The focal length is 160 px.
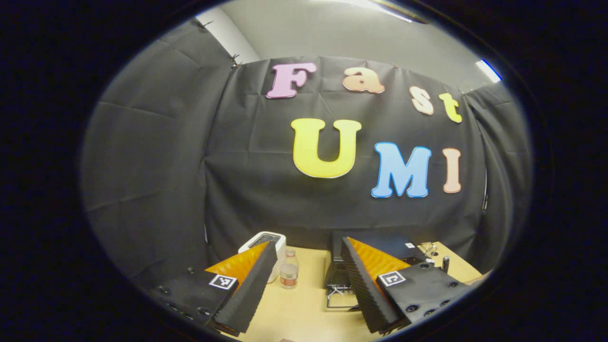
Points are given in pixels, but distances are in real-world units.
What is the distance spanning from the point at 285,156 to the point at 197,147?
0.475 m

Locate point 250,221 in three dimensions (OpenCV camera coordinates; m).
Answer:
(-0.308, 0.305, 0.783)

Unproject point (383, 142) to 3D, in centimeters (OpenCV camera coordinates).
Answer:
(40.5, -18.7, 69.4)

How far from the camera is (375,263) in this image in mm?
88

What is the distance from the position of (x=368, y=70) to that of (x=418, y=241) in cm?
126.1

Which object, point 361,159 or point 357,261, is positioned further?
point 361,159

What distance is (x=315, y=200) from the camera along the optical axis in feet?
2.401

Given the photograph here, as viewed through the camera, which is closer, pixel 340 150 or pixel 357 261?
pixel 357 261

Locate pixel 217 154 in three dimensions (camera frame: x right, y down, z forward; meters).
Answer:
(-0.487, -0.127, 0.742)

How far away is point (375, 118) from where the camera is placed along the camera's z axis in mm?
695

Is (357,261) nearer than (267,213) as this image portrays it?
Yes

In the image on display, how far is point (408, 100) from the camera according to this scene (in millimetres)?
653

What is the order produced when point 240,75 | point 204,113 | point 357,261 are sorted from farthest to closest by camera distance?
point 240,75
point 204,113
point 357,261

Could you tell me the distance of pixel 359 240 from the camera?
0.523 metres

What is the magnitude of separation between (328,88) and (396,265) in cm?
90.7

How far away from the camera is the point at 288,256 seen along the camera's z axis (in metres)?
0.416

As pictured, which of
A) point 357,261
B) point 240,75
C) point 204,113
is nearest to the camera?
point 357,261

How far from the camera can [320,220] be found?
73.1 cm

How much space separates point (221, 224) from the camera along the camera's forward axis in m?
0.749

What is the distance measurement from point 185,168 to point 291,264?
65.3 centimetres

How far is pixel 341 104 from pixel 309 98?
0.179 m

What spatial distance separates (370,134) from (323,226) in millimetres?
591

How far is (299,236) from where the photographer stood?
759 mm
